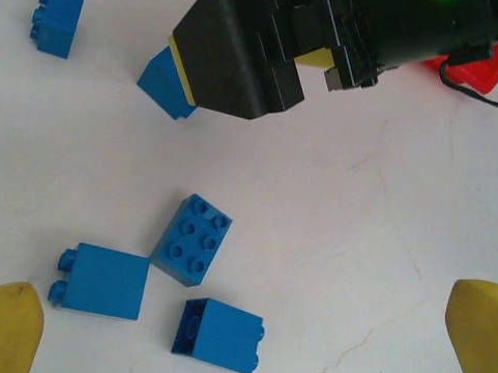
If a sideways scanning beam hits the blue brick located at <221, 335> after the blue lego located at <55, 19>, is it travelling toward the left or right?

right

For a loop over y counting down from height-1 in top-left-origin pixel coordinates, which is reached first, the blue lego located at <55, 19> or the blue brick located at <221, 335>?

the blue brick

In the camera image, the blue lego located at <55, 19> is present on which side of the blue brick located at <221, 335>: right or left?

left

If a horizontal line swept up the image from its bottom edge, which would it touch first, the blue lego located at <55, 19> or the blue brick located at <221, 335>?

the blue brick

